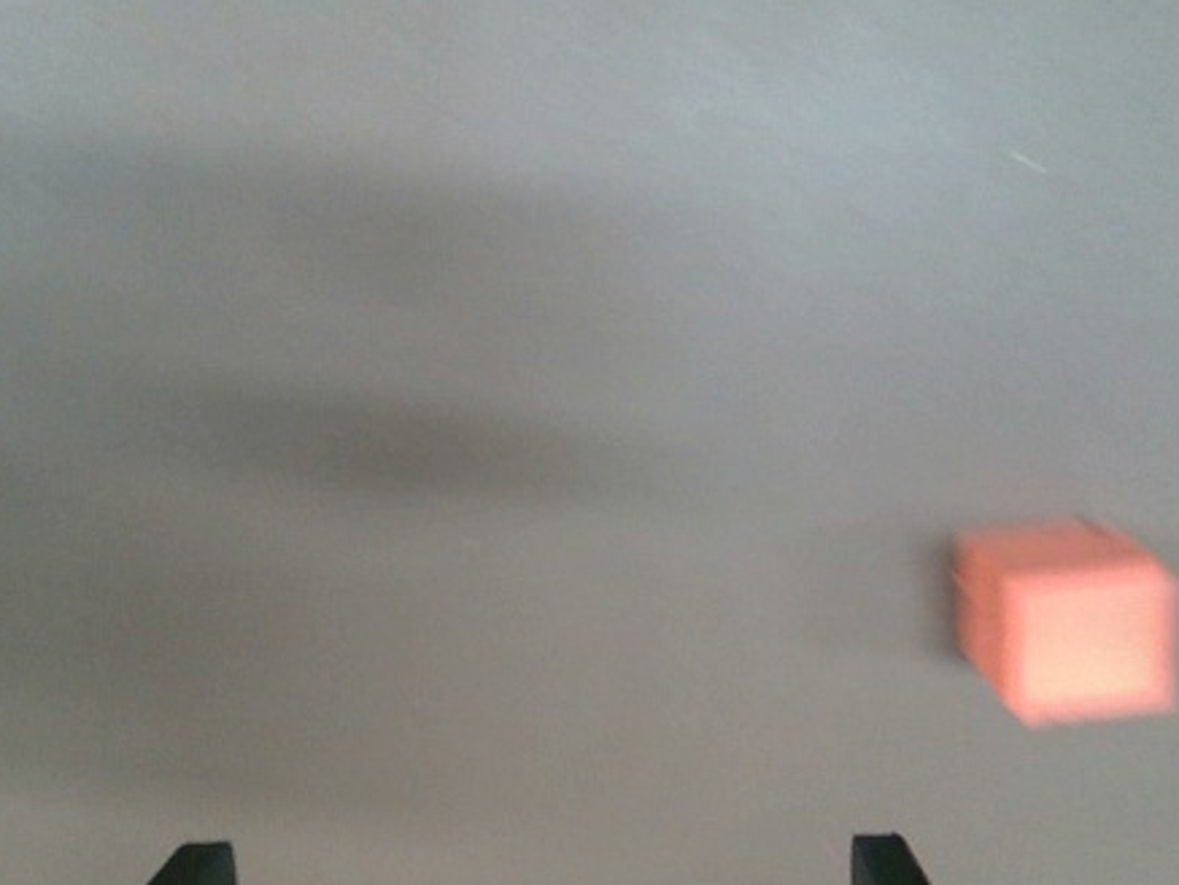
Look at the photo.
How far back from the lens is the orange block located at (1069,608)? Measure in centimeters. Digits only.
40.6

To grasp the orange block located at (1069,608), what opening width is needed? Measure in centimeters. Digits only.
9.1

